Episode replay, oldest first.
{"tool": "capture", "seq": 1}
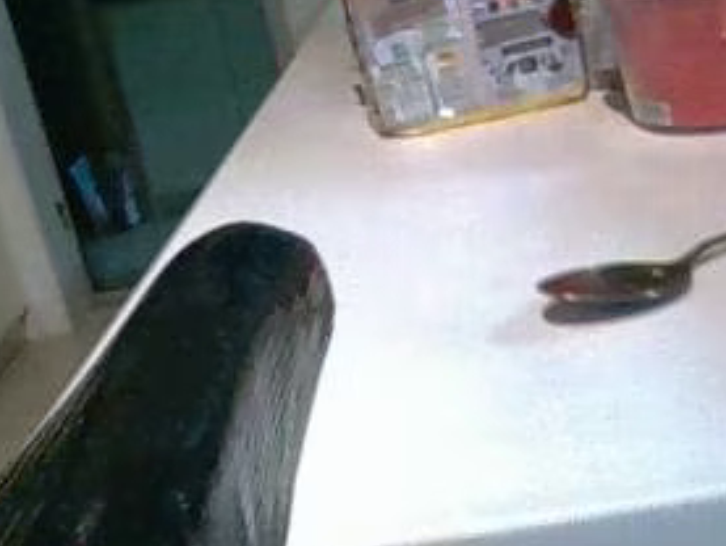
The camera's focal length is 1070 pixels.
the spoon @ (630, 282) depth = 0.40 m.
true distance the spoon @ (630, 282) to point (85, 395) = 0.35 m.
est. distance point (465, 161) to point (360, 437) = 0.29 m.
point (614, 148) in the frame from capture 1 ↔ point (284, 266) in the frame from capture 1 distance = 0.51 m.
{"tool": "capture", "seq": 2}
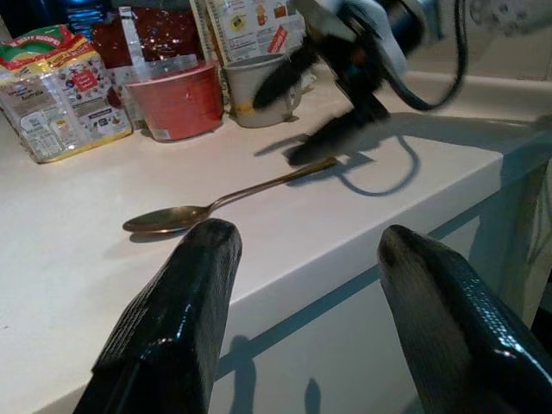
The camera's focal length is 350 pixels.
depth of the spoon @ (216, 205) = 0.30 m.
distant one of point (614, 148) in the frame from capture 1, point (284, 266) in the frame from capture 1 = Point (614, 148) in the frame from capture 1.
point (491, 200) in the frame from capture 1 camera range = 0.54 m.
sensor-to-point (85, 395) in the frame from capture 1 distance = 0.08 m.
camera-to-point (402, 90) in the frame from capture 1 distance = 0.67 m.
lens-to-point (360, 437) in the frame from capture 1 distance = 0.36 m.
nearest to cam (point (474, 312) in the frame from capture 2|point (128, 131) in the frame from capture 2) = Point (474, 312) in the frame from capture 2.
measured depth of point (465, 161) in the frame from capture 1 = 0.61 m.
